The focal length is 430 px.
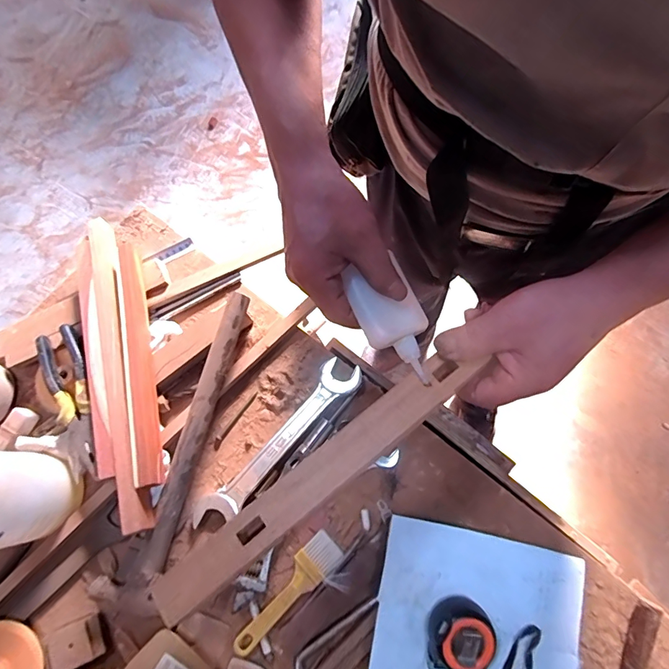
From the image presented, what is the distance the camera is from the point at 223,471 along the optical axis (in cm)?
51.7

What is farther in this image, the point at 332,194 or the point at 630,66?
the point at 332,194

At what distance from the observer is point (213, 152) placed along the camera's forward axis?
146.9cm

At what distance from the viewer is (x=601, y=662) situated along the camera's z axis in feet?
1.428

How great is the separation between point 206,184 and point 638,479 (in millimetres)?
1518

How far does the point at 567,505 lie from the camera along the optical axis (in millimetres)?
1089

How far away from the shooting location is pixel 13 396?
0.552m

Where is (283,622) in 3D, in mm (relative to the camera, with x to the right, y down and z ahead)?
(-55, 311, 465)

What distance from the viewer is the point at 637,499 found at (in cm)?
107.0

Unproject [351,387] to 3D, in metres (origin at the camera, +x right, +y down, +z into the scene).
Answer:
(0.021, 0.065, 0.525)

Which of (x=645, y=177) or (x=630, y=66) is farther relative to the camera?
(x=645, y=177)

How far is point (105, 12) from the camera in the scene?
169.6 centimetres

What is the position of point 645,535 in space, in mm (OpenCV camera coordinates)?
(754, 486, 1043)

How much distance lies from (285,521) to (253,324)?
1.028 ft

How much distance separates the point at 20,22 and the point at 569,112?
7.511ft

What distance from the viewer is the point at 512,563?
1.493 feet

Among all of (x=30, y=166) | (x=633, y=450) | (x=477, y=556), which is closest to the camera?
(x=477, y=556)

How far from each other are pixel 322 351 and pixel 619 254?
0.341 m

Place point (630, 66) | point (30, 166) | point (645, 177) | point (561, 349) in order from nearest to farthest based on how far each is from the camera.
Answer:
point (630, 66) < point (645, 177) < point (561, 349) < point (30, 166)

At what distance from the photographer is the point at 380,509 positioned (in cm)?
48.9

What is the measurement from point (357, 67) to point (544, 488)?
1102 mm

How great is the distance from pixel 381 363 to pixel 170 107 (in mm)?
1203

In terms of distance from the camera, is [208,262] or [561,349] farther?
[208,262]
